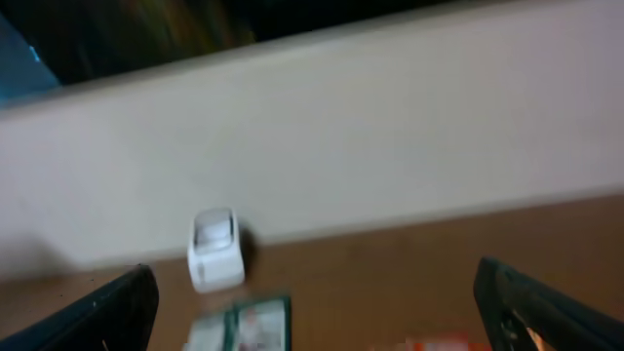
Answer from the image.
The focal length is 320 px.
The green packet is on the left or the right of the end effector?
left
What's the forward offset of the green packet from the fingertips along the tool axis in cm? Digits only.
21.5
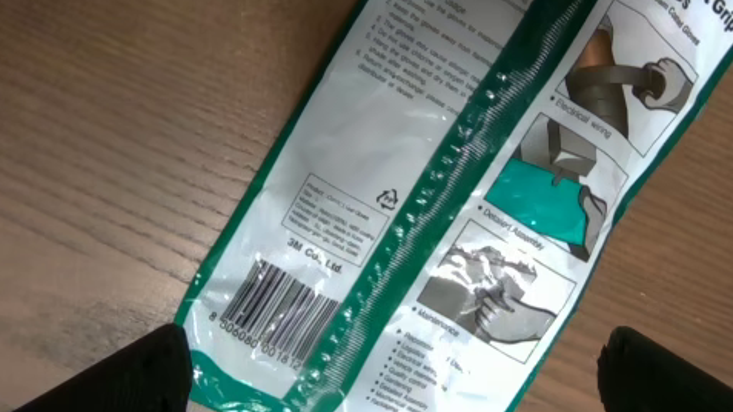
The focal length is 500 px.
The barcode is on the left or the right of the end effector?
left
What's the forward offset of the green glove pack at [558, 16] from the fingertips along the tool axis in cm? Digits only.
11.5
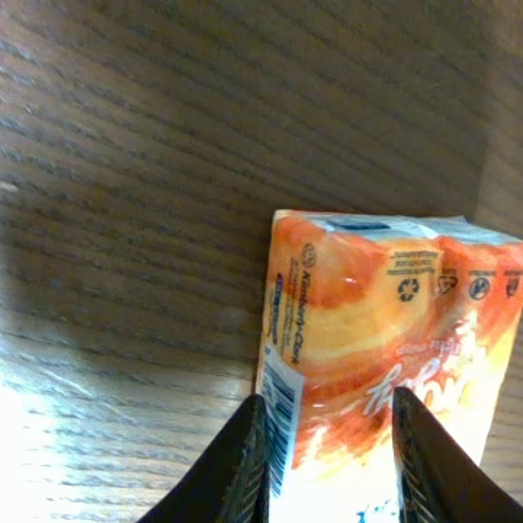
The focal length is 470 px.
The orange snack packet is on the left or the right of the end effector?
right
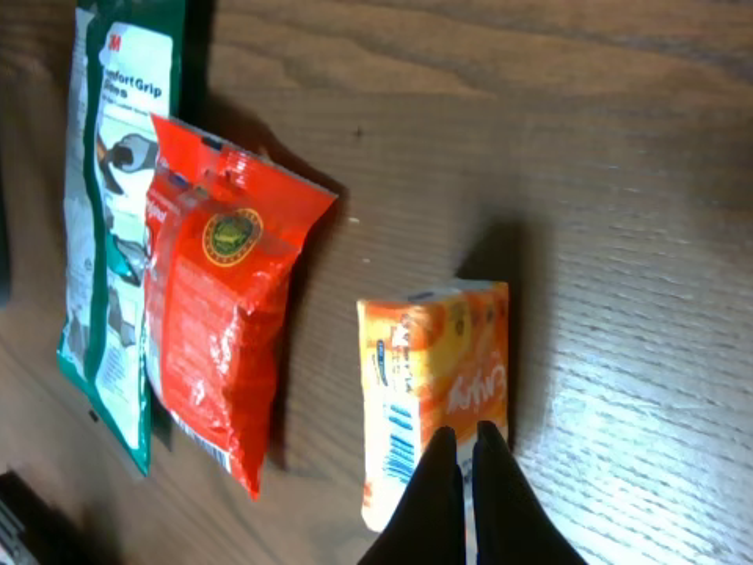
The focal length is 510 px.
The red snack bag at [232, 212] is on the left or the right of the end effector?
left
